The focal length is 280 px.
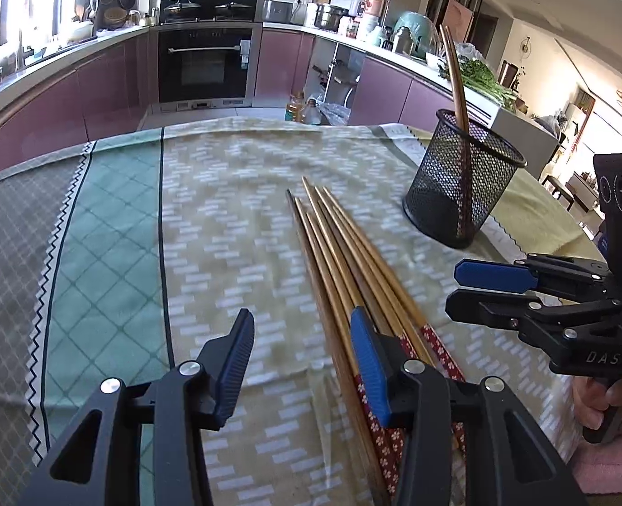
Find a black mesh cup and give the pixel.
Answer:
(462, 190)

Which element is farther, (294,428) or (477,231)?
(477,231)

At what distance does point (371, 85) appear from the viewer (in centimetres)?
116.2

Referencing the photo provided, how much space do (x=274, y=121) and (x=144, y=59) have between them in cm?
209.5

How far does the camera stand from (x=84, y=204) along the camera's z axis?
17.2 cm

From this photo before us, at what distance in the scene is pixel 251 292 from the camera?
0.160 metres

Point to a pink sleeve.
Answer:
(607,449)

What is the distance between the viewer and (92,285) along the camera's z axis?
0.438ft

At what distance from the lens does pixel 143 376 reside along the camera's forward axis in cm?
11.1

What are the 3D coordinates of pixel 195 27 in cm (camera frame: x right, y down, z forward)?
(-86.4, -170.1, 144.9)

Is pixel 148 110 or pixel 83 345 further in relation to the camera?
pixel 148 110

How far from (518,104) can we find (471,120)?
1046 millimetres

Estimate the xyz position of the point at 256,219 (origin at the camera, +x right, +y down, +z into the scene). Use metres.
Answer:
(-0.040, -0.025, 0.201)

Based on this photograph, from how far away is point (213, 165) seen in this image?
23.7 cm

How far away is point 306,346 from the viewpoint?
5.69 inches

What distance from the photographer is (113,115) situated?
100.3 cm

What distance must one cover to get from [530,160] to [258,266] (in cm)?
118.5

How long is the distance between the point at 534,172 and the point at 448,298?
1.230m

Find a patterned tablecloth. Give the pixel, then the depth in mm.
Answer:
(118,222), 170 mm

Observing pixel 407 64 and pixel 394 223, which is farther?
pixel 407 64
